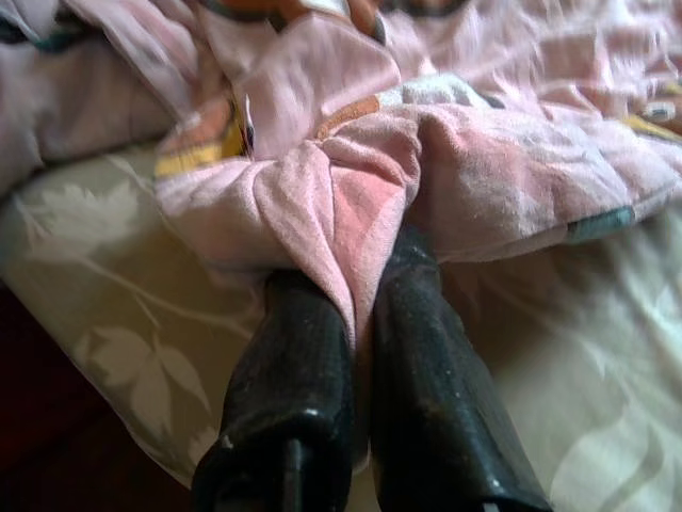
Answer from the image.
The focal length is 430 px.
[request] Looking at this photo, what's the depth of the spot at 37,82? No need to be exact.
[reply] I'd say 26 centimetres.
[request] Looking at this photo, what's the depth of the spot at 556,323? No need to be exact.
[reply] I'd say 17 centimetres.
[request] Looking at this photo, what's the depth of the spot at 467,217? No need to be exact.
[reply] I'd say 10 centimetres.
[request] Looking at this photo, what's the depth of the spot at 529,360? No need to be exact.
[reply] I'd say 16 centimetres.
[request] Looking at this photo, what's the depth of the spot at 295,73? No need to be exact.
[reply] I'd say 21 centimetres.
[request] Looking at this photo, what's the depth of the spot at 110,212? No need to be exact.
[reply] I'd say 24 centimetres.
